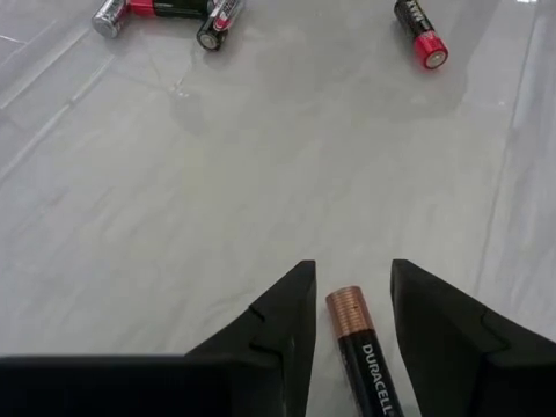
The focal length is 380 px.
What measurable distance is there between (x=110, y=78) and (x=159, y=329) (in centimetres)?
14.7

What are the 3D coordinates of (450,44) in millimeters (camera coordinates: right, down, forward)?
(100, -95, 208)

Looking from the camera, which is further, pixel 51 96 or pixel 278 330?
pixel 51 96

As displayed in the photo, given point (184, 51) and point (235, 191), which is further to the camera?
point (184, 51)

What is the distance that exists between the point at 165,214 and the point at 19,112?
0.110 meters

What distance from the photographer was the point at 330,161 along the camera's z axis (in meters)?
0.177

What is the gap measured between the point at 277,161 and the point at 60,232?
0.329ft

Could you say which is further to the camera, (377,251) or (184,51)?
(184,51)

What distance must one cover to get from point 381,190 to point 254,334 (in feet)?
0.388

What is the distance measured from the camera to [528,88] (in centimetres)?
18.6

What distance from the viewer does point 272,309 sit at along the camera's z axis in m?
0.073

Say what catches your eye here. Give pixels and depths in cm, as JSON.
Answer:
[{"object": "copper-tipped Duracell battery", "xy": [351, 337], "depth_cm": 12.7}]

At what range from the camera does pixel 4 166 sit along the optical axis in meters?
0.196

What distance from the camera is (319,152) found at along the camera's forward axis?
7.10 inches

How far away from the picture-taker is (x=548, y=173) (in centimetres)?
16.1

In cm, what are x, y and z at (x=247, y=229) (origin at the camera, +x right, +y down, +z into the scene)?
(-1.3, 0.9, 16.4)

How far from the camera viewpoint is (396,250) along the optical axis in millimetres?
152

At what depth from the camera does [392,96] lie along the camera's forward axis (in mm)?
193
